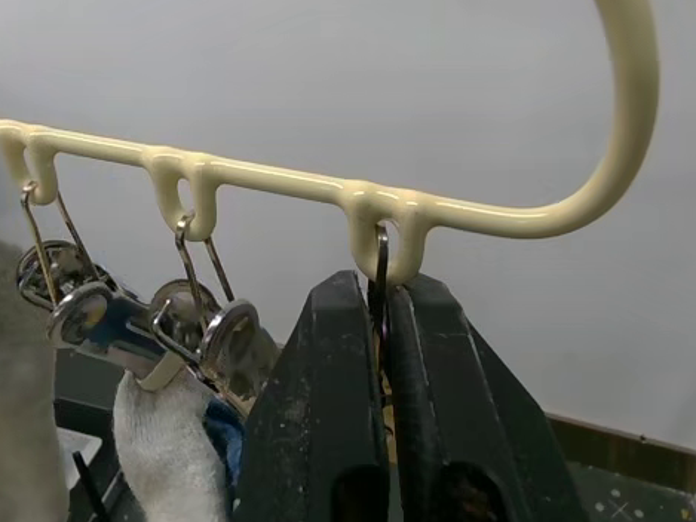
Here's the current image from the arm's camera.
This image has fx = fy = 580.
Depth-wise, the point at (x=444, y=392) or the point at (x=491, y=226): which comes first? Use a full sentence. The nearer to the camera, of the point at (x=444, y=392) and the point at (x=491, y=226), is the point at (x=444, y=392).
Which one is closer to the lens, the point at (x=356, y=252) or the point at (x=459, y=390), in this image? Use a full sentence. From the camera's viewpoint, the closer of the point at (x=356, y=252) and the point at (x=459, y=390) is the point at (x=459, y=390).
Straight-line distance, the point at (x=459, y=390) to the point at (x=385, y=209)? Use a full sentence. Taking depth into account, the point at (x=459, y=390) and the point at (x=385, y=209) are 3.4cm apart.
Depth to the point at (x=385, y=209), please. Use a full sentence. The distance between the camera and the point at (x=385, y=209) comes out to 9.3cm.
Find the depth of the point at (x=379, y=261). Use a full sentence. Measured from the camera, the point at (x=379, y=261) is 9.5cm away.
